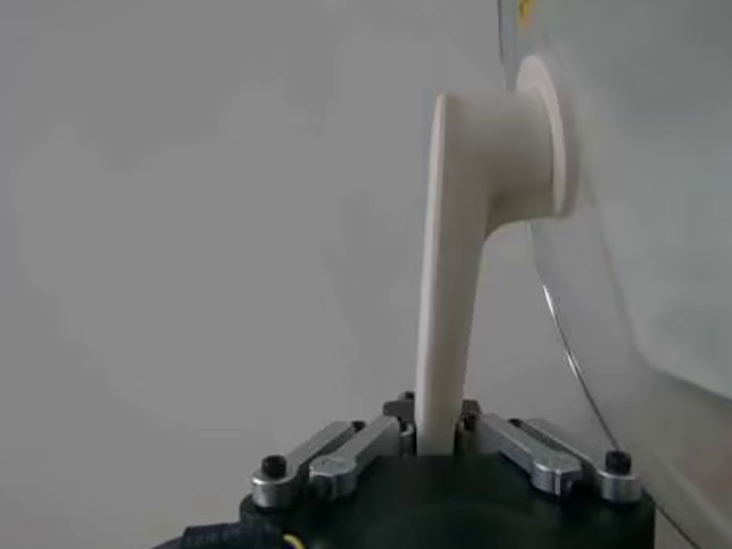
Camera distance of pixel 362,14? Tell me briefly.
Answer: Roughly 0.516 m from the viewpoint.
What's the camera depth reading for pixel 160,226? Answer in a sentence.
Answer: The depth is 0.521 m.
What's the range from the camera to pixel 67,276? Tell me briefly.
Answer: Looks like 0.522 m.
